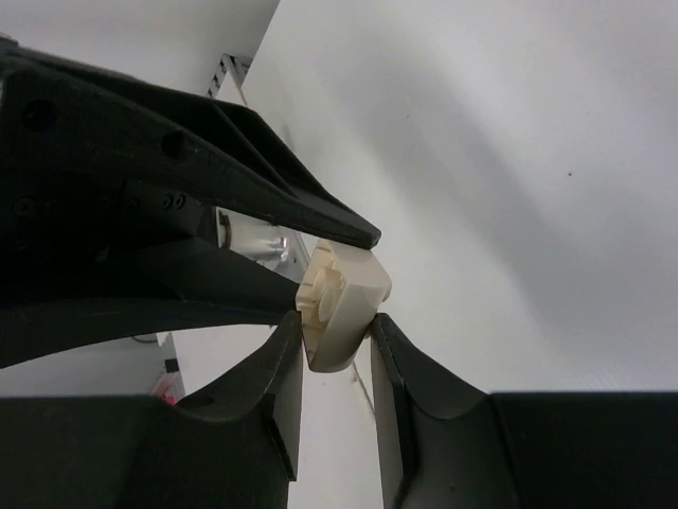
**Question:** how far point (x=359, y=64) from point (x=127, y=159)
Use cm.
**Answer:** My estimate is 38.3cm.

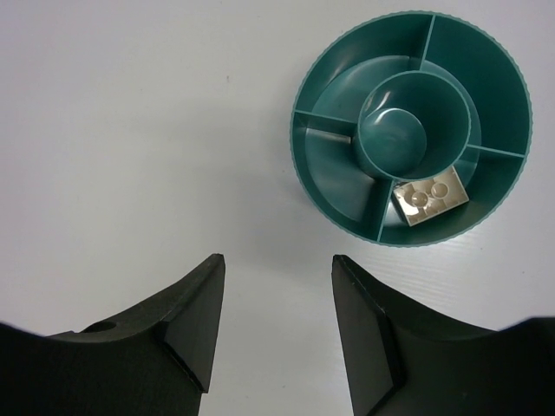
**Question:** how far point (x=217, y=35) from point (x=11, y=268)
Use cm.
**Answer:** My estimate is 34.5cm.

